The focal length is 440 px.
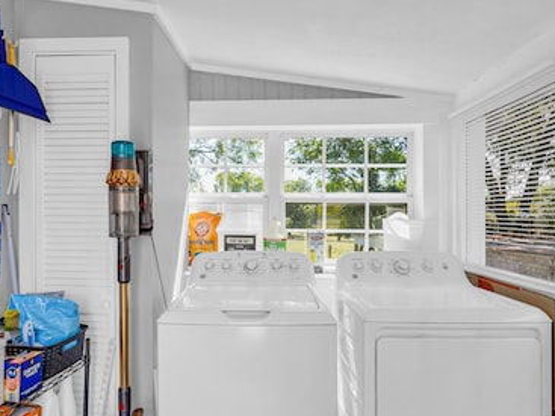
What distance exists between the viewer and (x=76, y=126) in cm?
210

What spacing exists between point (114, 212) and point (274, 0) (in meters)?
1.20

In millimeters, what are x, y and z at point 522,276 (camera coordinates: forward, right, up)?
(2241, 1172, -328)

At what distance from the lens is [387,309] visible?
5.78 feet

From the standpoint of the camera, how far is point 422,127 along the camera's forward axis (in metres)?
3.18

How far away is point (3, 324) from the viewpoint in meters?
1.87

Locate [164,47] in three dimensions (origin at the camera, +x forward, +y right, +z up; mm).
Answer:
(2387, -623, 873)

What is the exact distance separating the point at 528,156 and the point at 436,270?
0.70 meters

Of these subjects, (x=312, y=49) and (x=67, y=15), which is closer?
(x=67, y=15)

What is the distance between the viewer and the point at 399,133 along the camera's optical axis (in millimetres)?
3294

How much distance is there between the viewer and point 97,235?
2.11 m

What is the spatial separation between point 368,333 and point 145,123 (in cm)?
142

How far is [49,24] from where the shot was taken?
210 cm

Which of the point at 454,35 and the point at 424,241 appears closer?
the point at 454,35

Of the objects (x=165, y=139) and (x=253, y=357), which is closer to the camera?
(x=253, y=357)

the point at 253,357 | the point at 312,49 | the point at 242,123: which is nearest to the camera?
the point at 253,357

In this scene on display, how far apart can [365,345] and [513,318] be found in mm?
561

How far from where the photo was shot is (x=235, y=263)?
7.91 feet

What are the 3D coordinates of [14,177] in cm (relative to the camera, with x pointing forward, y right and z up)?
(199, -124, 14)

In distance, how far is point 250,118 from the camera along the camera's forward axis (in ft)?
10.2

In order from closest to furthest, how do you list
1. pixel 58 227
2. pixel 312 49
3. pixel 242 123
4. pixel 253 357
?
pixel 253 357 < pixel 58 227 < pixel 312 49 < pixel 242 123

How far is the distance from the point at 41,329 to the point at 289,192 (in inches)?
76.7

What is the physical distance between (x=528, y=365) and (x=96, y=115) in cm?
213
